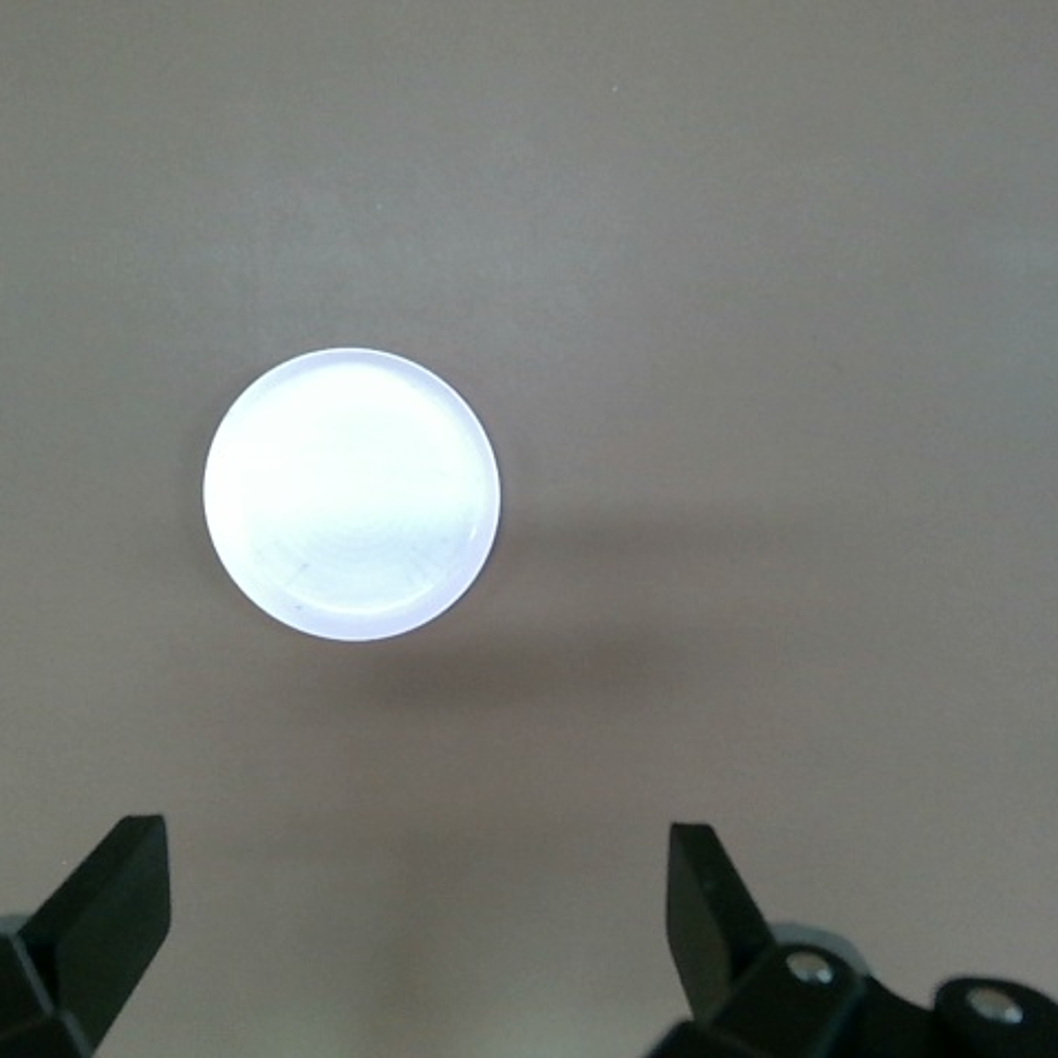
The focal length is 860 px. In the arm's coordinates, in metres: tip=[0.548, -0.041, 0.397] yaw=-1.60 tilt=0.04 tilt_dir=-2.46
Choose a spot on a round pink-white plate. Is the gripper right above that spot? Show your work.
Round pink-white plate: at (353, 497)
Going straight down, the gripper lands at: (445, 537)
Offset right in the image ≈ -0.059 m
Offset up in the image ≈ 0.027 m
Image right, in the arm's axes = (cos(yaw), sin(yaw)) = (cos(-1.60), sin(-1.60)) = (-0.029, -1.000)
Image up, in the arm's axes = (-sin(yaw), cos(yaw)) = (1.000, -0.029)
Move = offset right × image right + offset up × image up = -0.059 × (-0.029, -1.000) + 0.027 × (1.000, -0.029) = (0.029, 0.058) m
Goal = tip + move = (0.548, -0.041) + (0.029, 0.058) = (0.577, 0.017) m
Length of the move = √(0.029² + 0.058²) = 0.065 m
Lined up (within 0.02 m)? 0.065 ≥ 0.02, so no
